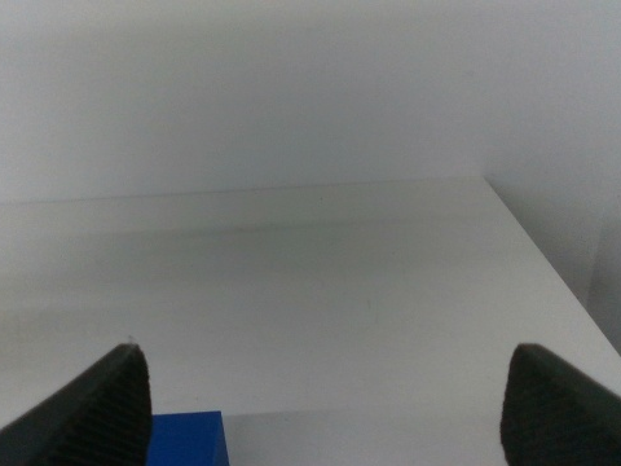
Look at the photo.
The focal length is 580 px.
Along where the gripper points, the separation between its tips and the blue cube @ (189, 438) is 0.125 m.
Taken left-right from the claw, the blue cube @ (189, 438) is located 0.056 m left.
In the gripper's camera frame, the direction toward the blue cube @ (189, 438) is down.
